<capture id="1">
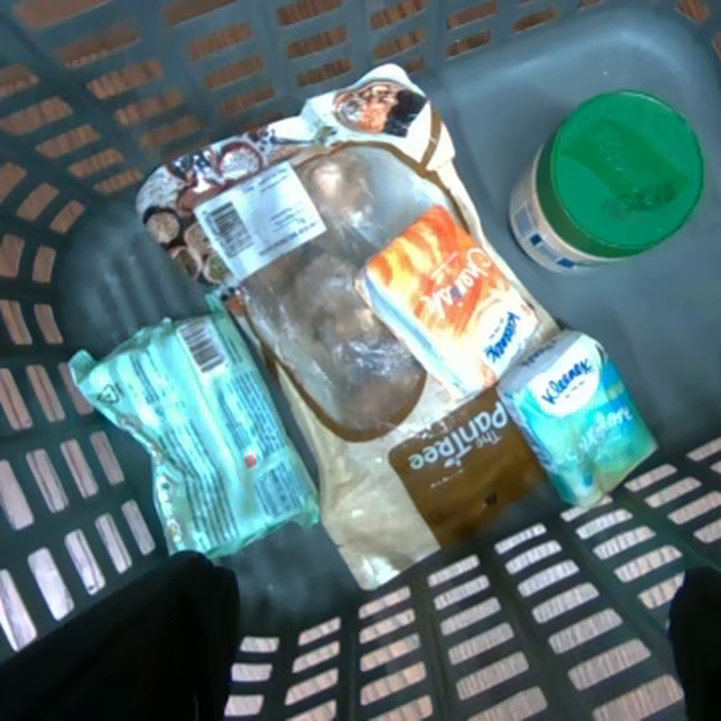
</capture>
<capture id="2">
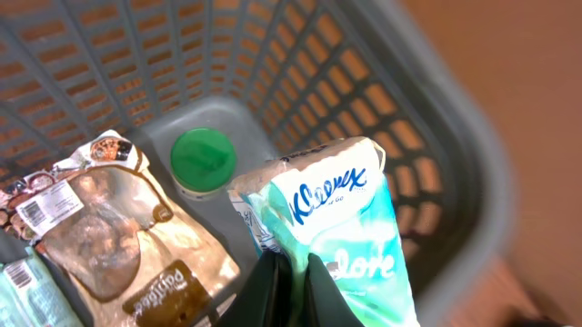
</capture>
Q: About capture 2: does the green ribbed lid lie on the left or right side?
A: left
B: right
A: A
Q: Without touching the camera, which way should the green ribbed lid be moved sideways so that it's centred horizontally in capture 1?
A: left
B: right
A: A
